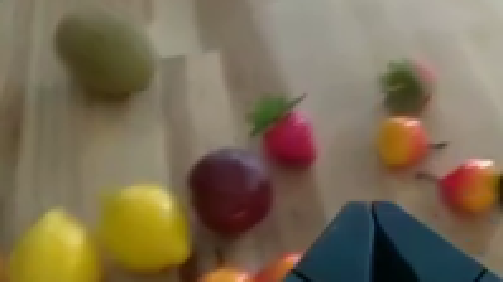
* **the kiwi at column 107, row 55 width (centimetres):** 5.5
